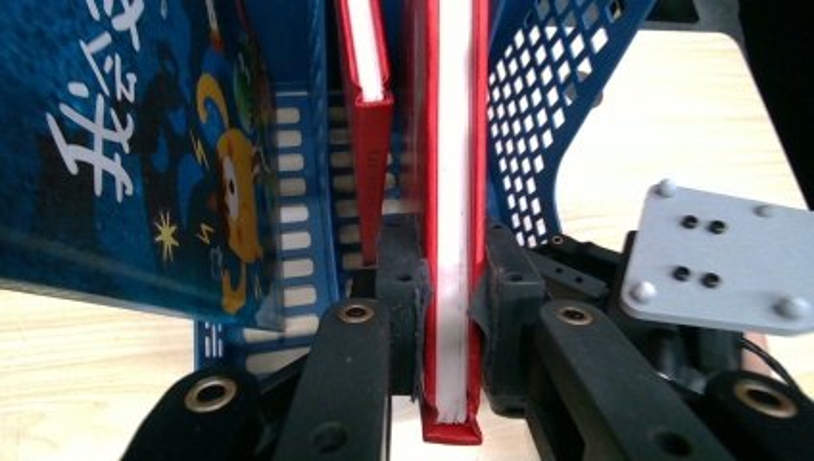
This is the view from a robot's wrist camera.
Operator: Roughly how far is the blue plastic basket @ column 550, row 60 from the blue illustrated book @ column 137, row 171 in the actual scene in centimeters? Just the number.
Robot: 26.8
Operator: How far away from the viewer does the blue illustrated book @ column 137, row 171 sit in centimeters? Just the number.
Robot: 13.5
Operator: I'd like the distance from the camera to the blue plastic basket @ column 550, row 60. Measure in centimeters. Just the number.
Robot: 29.5
